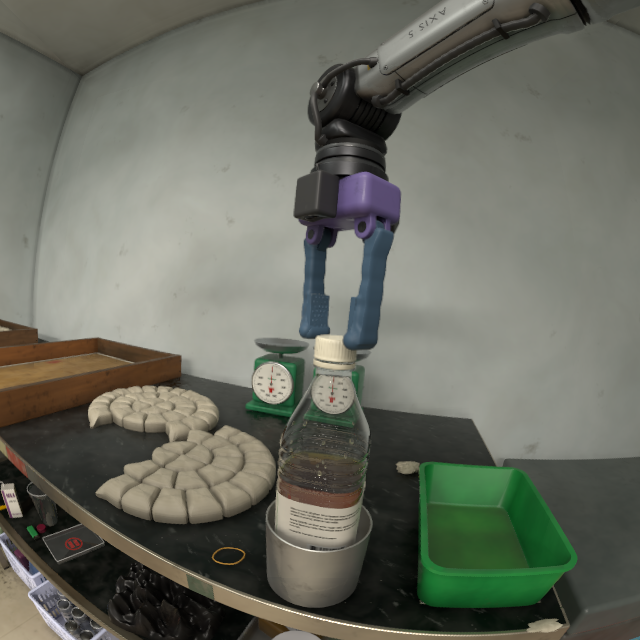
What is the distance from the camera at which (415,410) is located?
98.1 centimetres

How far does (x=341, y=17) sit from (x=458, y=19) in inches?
54.41

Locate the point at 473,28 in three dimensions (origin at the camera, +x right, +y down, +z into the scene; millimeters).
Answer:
(97, -184, 133)

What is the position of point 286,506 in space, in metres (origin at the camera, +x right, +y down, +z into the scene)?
(-0.030, 0.165, 0.258)

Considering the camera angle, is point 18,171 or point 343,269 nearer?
point 343,269

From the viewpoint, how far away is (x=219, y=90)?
1.129m

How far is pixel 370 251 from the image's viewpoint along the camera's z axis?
238 mm

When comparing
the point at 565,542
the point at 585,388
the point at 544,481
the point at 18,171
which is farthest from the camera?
the point at 18,171

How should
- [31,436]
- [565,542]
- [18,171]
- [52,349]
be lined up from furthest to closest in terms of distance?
[18,171], [52,349], [31,436], [565,542]

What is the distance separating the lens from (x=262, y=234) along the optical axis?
43.00 inches

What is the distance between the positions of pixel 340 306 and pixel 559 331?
2.366ft

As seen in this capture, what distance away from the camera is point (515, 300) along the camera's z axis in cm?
88.8

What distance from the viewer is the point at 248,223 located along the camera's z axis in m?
1.105

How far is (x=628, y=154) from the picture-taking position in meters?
0.723

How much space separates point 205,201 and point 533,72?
4.512ft

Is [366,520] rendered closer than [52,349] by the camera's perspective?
Yes

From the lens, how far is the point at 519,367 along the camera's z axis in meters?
0.890

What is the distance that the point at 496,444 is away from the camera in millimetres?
913

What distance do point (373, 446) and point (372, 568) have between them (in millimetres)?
380

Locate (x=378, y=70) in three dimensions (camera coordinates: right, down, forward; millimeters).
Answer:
(45, -193, 201)

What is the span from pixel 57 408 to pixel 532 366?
4.364ft

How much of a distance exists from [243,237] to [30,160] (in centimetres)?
169.2
